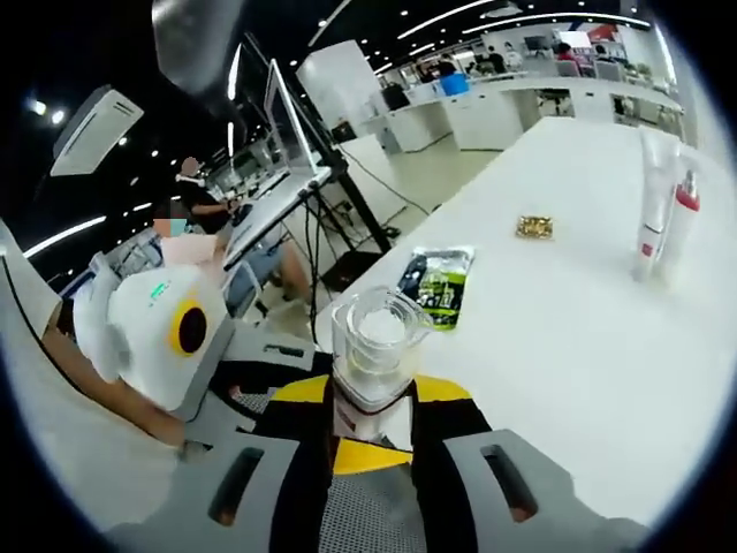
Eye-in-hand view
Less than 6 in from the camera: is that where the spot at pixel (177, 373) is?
Yes
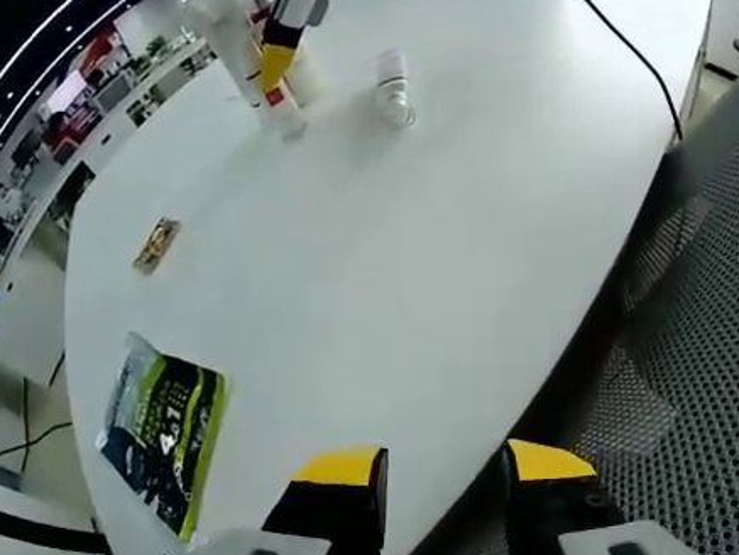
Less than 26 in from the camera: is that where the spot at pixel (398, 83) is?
Yes
